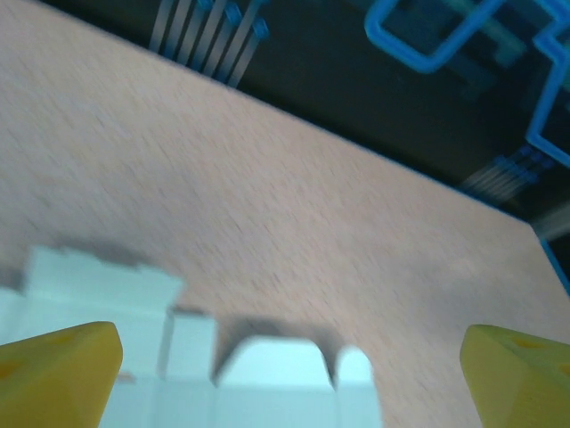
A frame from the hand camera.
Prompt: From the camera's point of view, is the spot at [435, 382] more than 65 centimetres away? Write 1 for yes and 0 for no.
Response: 0

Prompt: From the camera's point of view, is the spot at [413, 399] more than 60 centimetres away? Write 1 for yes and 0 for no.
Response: 0

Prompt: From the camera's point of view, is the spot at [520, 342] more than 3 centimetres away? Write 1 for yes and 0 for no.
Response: 1

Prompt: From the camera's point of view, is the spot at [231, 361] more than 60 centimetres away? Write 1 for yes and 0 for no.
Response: 0

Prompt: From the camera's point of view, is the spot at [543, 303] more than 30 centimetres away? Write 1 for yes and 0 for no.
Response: 1

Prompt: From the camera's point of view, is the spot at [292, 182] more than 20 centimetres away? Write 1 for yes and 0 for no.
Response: 1

